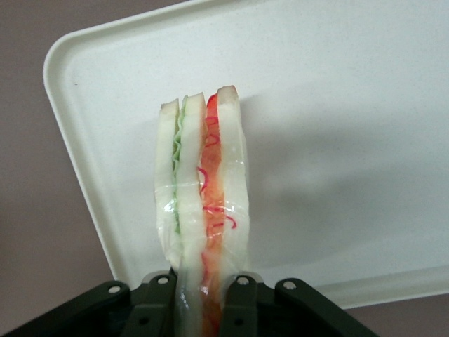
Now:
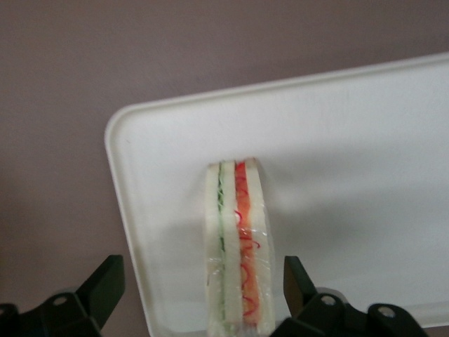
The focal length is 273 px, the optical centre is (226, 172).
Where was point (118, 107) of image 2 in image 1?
[56, 37]
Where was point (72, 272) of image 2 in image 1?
[31, 248]
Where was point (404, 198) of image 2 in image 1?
[427, 135]
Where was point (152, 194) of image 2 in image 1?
[112, 149]
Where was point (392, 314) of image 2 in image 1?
on the gripper
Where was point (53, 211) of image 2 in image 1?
out of view
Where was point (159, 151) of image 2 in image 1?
[114, 93]
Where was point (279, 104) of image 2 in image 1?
[261, 19]
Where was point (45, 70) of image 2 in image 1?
out of view
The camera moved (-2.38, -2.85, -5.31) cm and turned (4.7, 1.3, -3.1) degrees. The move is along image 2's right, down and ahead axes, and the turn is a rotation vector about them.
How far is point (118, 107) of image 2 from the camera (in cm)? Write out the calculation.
In image 1: (56, 37)
Lens distortion: small
Corrected for the turn = (56, 37) rotated by (-4.7, -1.3, 3.1) degrees = (61, 53)
Disparity in x = 61 − 118 = -57 px
Pixels from centre = 61 − 226 = -165 px
Depth = (focal length × move right − pixels from centre × move ahead) ÷ disparity = (273 × (-2.38) − (-165) × (-5.31)) ÷ (-57) = (-649.74 − 876.15) ÷ (-57) = -1525.89 ÷ (-57) = 26.8 cm
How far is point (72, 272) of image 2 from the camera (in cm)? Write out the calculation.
In image 1: (31, 248)
Lens distortion: small
Corrected for the turn = (31, 248) rotated by (-4.7, -1.3, 3.1) degrees = (12, 263)
Disparity in x = 12 − 72 = -60 px
Pixels from centre = 12 − 226 = -214 px
Depth = (focal length × move right − pixels from centre × move ahead) ÷ disparity = (273 × (-2.38) − (-214) × (-5.31)) ÷ (-60) = (-649.74 − 1136.34) ÷ (-60) = -1786.08 ÷ (-60) = 29.8 cm
